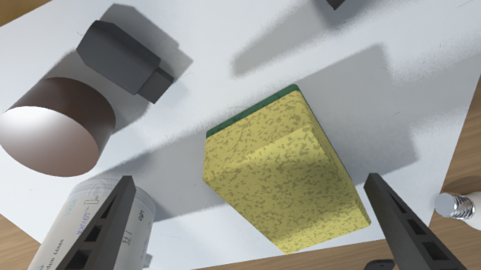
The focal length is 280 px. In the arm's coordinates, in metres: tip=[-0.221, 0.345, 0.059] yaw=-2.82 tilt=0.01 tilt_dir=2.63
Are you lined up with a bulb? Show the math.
Bulb: at (461, 208)
Going straight down, the gripper lands at: (250, 162)
Offset right in the image ≈ 0.149 m
Offset up in the image ≈ -0.065 m
Image right, in the arm's axes = (cos(yaw), sin(yaw)) = (cos(-2.82), sin(-2.82)) = (-0.949, -0.316)
Image up, in the arm's axes = (-sin(yaw), cos(yaw)) = (0.316, -0.949)
Move = offset right * image right + offset up * image up = 0.149 * (-0.949, -0.316) + (-0.065) * (0.316, -0.949) = (-0.162, 0.015) m
Goal = tip + move = (-0.221, 0.345) + (-0.162, 0.015) = (-0.383, 0.360) m
Distance to move = sqrt((-0.162)^2 + 0.015^2) = 0.163 m
Lined up (within 0.02 m)? 0.163 >= 0.02, so no
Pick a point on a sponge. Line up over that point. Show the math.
Sponge: at (283, 173)
Going straight down, the gripper lands at: (250, 162)
Offset right in the image ≈ 0.016 m
Offset up in the image ≈ -0.008 m
Image right, in the arm's axes = (cos(yaw), sin(yaw)) = (cos(-2.82), sin(-2.82)) = (-0.949, -0.316)
Image up, in the arm's axes = (-sin(yaw), cos(yaw)) = (0.316, -0.949)
Move = offset right * image right + offset up * image up = 0.016 * (-0.949, -0.316) + (-0.008) * (0.316, -0.949) = (-0.018, 0.003) m
Goal = tip + move = (-0.221, 0.345) + (-0.018, 0.003) = (-0.239, 0.348) m
Distance to move = sqrt((-0.018)^2 + 0.003^2) = 0.018 m
Lined up already (within 0.02 m)? 0.018 < 0.02, so yes
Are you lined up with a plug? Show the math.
Plug: at (123, 61)
Going straight down, the gripper lands at: (250, 162)
Offset right in the image ≈ -0.055 m
Offset up in the image ≈ 0.037 m
Image right, in the arm's axes = (cos(yaw), sin(yaw)) = (cos(-2.82), sin(-2.82)) = (-0.949, -0.316)
Image up, in the arm's axes = (-sin(yaw), cos(yaw)) = (0.316, -0.949)
Move = offset right * image right + offset up * image up = -0.055 * (-0.949, -0.316) + 0.037 * (0.316, -0.949) = (0.064, -0.018) m
Goal = tip + move = (-0.221, 0.345) + (0.064, -0.018) = (-0.157, 0.327) m
Distance to move = sqrt(0.064^2 + (-0.018)^2) = 0.066 m
Lined up (within 0.02 m)? 0.066 >= 0.02, so no
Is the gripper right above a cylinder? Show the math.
Cylinder: at (58, 127)
Going straight down, the gripper lands at: (250, 162)
Offset right in the image ≈ -0.086 m
Offset up in the image ≈ 0.012 m
Image right, in the arm's axes = (cos(yaw), sin(yaw)) = (cos(-2.82), sin(-2.82)) = (-0.949, -0.316)
Image up, in the arm's axes = (-sin(yaw), cos(yaw)) = (0.316, -0.949)
Move = offset right * image right + offset up * image up = -0.086 * (-0.949, -0.316) + 0.012 * (0.316, -0.949) = (0.085, 0.016) m
Goal = tip + move = (-0.221, 0.345) + (0.085, 0.016) = (-0.136, 0.361) m
Distance to move = sqrt(0.085^2 + 0.016^2) = 0.086 m
Lined up (within 0.02 m)? 0.086 >= 0.02, so no
